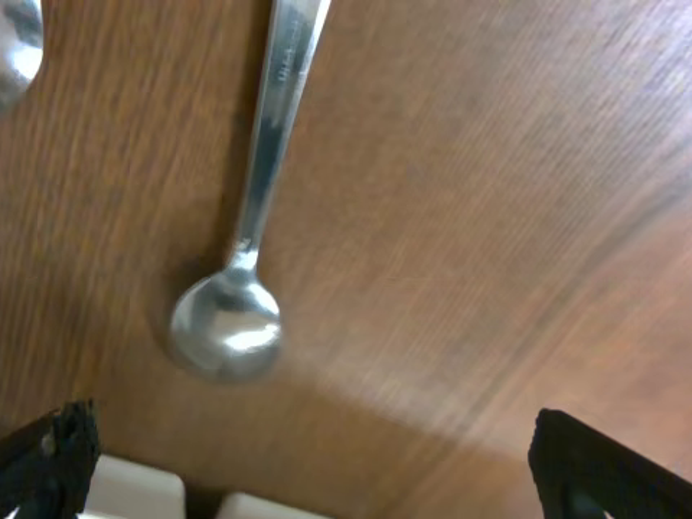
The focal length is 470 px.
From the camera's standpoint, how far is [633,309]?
19.5cm

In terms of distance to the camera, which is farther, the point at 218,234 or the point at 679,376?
the point at 679,376

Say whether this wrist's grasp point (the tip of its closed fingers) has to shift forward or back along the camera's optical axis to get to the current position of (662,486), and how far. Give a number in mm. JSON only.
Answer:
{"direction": "back", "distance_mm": 29}

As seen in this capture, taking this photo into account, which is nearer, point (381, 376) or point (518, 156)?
point (518, 156)

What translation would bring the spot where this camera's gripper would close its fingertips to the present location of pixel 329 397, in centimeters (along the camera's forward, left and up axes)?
(11.0, 0.0, -2.6)

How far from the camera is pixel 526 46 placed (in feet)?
0.48

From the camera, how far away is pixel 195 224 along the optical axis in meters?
0.16

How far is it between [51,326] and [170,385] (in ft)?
0.18

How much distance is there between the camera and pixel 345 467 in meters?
0.23

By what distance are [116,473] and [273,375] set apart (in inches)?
3.48

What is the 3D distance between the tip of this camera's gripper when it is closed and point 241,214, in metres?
0.09

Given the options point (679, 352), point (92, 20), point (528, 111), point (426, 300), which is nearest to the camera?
point (92, 20)

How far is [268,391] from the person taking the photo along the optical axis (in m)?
0.20

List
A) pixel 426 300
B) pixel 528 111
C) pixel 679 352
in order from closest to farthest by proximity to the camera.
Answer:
pixel 528 111 < pixel 426 300 < pixel 679 352

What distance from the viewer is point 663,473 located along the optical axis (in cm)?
7.0

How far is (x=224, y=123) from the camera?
149mm

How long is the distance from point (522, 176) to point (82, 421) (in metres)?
0.15

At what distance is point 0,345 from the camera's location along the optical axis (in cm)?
18.0

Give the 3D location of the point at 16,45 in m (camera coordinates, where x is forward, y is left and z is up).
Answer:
(0.132, 0.099, 0.065)

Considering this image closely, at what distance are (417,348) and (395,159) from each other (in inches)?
3.16

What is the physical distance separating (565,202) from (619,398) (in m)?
0.10

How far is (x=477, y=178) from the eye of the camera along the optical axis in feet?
0.54

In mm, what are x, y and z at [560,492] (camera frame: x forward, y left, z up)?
(88, -39, -42)

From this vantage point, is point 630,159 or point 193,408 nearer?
point 630,159

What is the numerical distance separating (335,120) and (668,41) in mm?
104

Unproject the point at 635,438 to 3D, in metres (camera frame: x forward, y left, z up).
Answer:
(0.229, -0.135, -0.084)

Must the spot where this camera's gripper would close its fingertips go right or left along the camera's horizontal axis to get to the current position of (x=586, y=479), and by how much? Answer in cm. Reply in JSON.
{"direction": "right", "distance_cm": 4.7}
